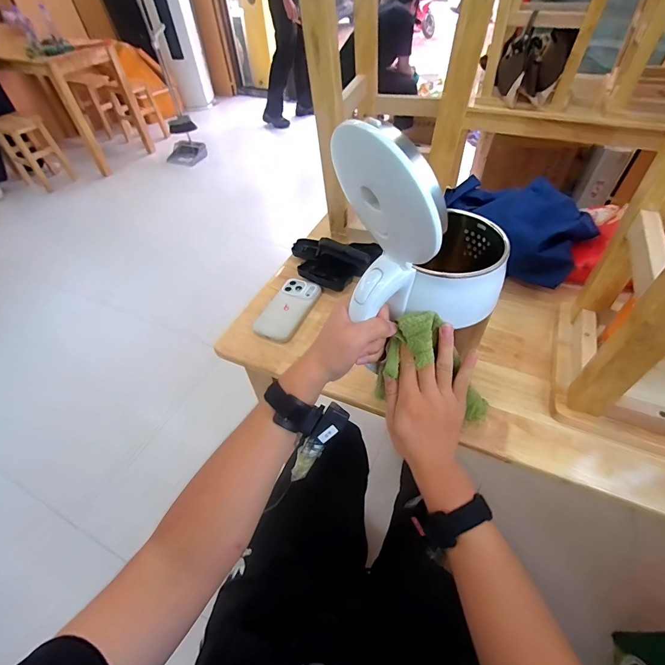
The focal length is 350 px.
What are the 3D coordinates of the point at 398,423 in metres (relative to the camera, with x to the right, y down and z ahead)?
(0.079, 0.110, 0.404)

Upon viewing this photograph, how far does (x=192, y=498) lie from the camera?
36.7cm

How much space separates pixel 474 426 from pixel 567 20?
53.72 inches

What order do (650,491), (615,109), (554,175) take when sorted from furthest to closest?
(554,175), (615,109), (650,491)

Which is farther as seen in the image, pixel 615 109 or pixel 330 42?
pixel 615 109

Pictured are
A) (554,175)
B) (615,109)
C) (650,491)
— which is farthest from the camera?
(554,175)

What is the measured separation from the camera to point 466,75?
497 mm

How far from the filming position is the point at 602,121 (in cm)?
119.8

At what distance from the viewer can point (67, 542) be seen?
190.0cm

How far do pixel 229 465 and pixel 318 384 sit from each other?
13.3 centimetres

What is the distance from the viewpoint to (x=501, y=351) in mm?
568

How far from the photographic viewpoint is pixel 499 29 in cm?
121.1

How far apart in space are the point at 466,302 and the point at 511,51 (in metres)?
1.349

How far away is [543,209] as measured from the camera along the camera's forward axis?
2.097 ft

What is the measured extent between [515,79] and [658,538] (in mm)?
1484

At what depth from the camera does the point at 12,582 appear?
170.6cm

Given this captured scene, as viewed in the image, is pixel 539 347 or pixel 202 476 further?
pixel 539 347

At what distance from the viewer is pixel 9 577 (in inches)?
67.15

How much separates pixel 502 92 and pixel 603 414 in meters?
1.286

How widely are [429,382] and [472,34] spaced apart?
0.453m

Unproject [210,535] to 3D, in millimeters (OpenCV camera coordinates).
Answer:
(-126, 211, 349)

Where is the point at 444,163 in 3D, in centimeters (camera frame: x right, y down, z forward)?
(18.8, -27.9, 58.7)

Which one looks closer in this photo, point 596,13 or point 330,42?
point 330,42
